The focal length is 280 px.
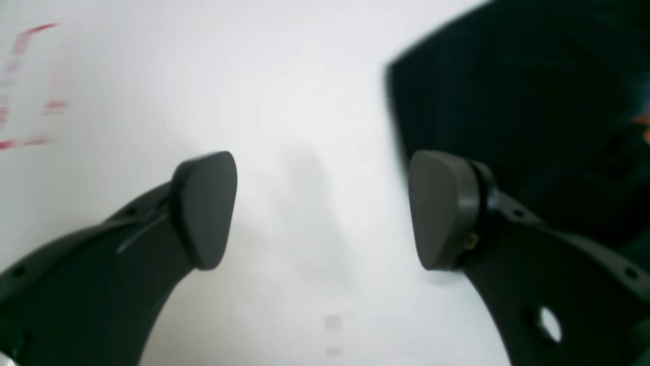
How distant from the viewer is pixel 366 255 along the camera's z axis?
0.193 meters

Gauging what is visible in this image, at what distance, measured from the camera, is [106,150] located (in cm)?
23.4

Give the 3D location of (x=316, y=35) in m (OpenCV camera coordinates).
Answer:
(-0.014, -0.142, 0.260)

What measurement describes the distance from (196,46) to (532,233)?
0.307 m

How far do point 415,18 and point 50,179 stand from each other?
351mm

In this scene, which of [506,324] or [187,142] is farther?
[187,142]

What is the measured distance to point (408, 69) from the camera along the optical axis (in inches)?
9.36

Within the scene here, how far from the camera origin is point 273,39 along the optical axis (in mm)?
262

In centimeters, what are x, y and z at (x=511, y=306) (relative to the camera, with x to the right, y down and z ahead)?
(4.4, 3.0, 6.7)

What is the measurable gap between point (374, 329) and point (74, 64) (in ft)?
1.196

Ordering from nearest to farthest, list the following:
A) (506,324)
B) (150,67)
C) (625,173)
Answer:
1. (506,324)
2. (625,173)
3. (150,67)

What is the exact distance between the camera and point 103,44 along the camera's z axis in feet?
0.902

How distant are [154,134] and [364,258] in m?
0.203

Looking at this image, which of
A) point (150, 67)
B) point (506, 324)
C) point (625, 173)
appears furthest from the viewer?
point (150, 67)

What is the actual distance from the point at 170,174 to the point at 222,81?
0.310ft

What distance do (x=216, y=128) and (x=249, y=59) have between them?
75 millimetres

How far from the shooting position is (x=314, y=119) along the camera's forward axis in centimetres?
23.0

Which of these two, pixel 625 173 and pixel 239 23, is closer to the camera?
pixel 625 173

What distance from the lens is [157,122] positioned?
0.240 m

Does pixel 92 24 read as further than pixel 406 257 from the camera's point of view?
Yes

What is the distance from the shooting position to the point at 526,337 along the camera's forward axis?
6.2 cm

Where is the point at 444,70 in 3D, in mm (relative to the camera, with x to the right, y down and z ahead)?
(96, -98, 234)

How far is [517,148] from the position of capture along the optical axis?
0.203 m
